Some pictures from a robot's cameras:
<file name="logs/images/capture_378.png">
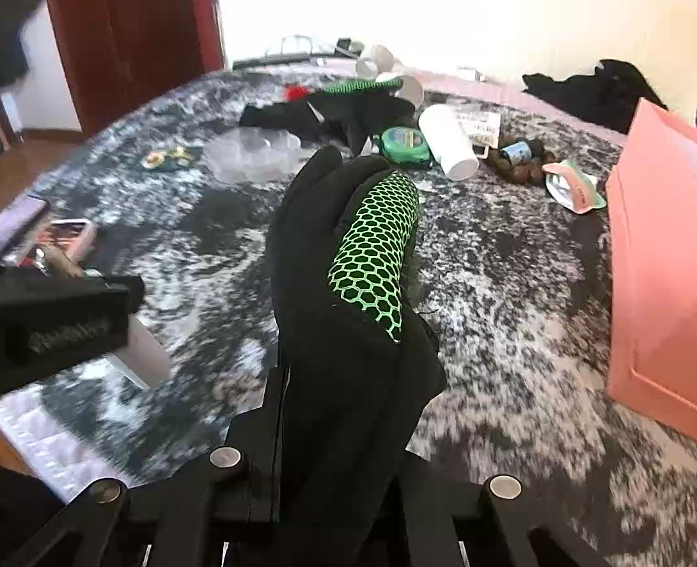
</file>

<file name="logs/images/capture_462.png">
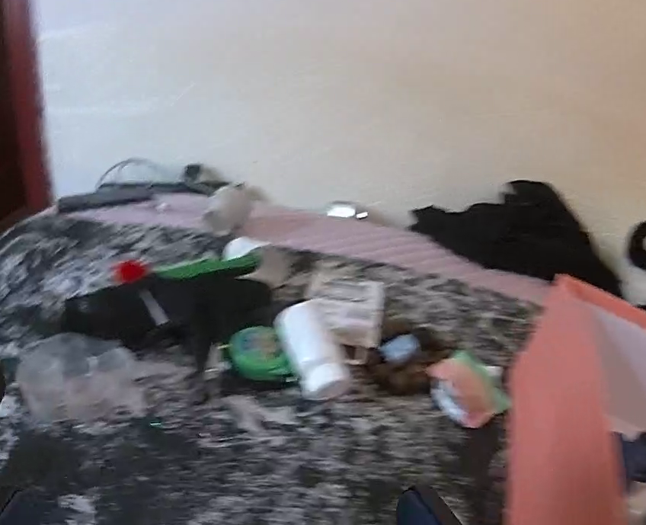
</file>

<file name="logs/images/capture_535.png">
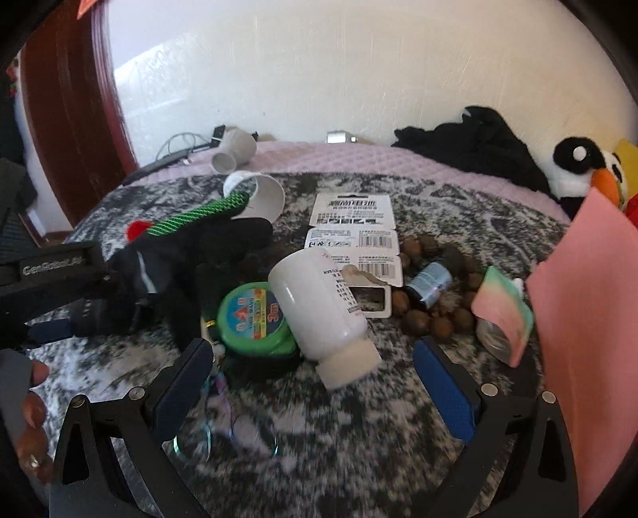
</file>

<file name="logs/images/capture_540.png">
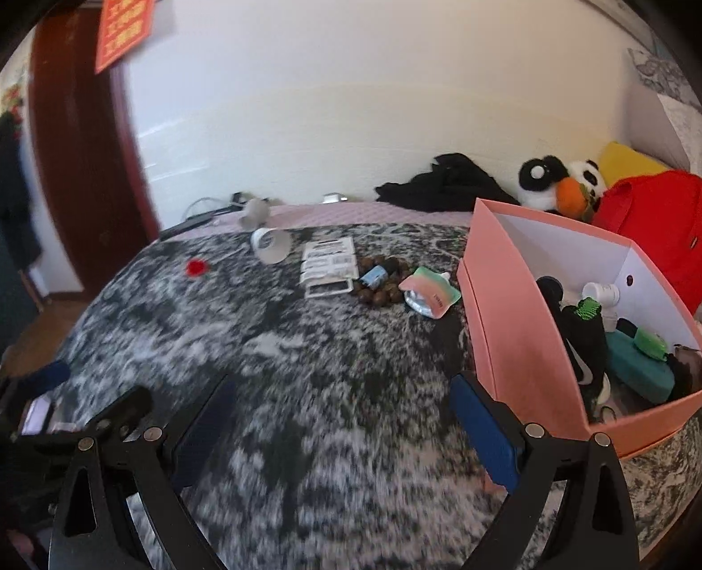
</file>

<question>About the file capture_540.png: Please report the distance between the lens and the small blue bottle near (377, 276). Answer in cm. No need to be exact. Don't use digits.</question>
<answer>thirty-six centimetres</answer>
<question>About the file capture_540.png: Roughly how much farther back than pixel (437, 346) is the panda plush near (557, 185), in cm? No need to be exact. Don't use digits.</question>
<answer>seventeen centimetres</answer>
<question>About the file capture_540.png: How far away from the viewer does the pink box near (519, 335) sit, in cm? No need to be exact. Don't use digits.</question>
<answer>seventeen centimetres</answer>
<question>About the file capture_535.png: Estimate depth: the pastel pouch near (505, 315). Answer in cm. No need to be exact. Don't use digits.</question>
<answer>fourteen centimetres</answer>
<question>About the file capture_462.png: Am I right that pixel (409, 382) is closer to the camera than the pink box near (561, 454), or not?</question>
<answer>no</answer>
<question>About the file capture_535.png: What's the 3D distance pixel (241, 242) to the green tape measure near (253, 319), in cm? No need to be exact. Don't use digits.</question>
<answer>six centimetres</answer>
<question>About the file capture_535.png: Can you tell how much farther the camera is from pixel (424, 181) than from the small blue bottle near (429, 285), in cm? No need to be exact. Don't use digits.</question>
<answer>thirteen centimetres</answer>
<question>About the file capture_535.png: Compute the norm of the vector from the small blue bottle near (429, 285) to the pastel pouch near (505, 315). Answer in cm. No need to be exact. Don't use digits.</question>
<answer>seven centimetres</answer>
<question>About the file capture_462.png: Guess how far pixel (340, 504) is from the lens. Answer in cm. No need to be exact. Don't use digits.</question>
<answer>twenty-nine centimetres</answer>
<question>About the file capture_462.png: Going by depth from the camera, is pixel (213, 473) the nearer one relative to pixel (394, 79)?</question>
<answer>yes</answer>
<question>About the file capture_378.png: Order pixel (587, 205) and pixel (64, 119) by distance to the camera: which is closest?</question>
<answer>pixel (587, 205)</answer>
